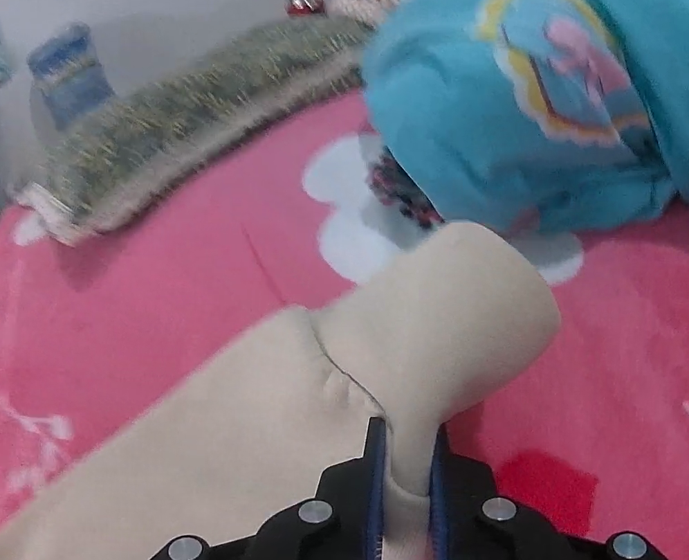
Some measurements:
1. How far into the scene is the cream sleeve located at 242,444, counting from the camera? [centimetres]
16.3 cm
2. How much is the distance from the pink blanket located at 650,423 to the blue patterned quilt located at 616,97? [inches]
7.0 in
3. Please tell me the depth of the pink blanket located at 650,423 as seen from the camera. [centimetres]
14.2 cm
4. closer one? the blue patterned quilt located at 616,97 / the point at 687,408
The point at 687,408
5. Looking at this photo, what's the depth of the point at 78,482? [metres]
0.166 m
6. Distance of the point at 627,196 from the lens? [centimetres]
23.5 cm
